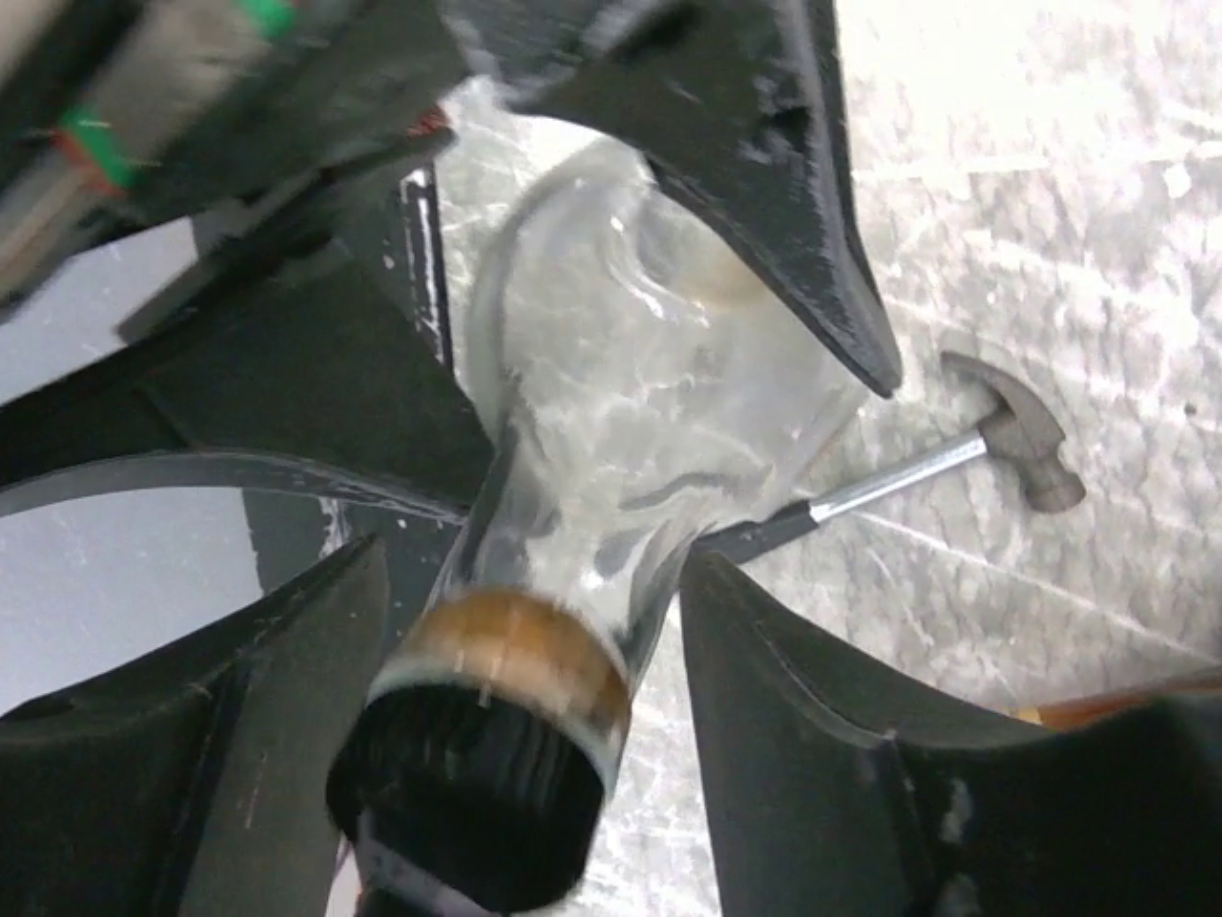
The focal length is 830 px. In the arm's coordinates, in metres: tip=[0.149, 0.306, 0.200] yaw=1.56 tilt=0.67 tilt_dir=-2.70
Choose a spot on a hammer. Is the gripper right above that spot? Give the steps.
Hammer: at (1018, 434)
Spot straight below the gripper: (706, 375)
Offset right in the picture ≈ 0.107 m
Offset up in the picture ≈ -0.011 m
Picture right, in the arm's axes = (cos(yaw), sin(yaw)) = (cos(1.56), sin(1.56)) = (0.011, 1.000)
Picture up, in the arm's axes = (-sin(yaw), cos(yaw)) = (-1.000, 0.011)
Move = offset right * picture right + offset up * picture up = 0.107 * (0.011, 1.000) + (-0.011) * (-1.000, 0.011) = (0.012, 0.107) m
Goal = tip + move = (0.149, 0.306) + (0.012, 0.107) = (0.161, 0.413) m
Distance to move = sqrt(0.012^2 + 0.107^2) = 0.108 m
Lined up (within 0.02 m)? 0.108 >= 0.02, so no
